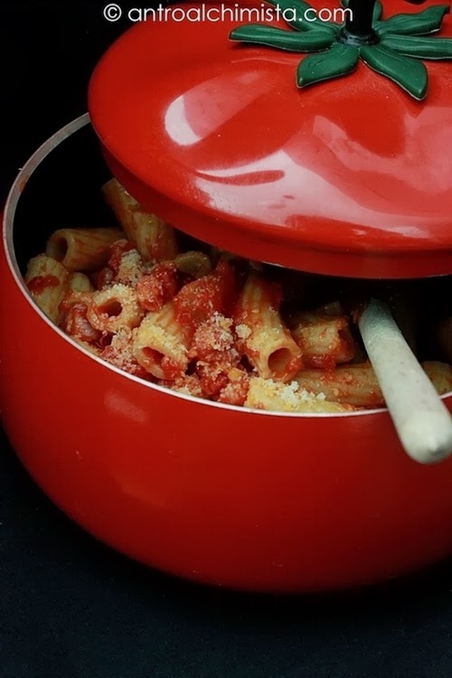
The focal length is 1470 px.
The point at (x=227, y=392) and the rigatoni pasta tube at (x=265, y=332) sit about 28 millimetres from each other.
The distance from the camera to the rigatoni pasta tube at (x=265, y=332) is 568 millimetres.
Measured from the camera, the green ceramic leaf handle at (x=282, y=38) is 547 millimetres away.
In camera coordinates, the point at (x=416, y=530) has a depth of 558 millimetres.
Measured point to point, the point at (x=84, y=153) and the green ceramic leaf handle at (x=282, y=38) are 144 millimetres apart.
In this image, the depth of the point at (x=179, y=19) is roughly 593 millimetres.
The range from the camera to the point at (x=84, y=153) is 661 millimetres.
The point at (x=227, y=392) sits 562 millimetres from the camera.
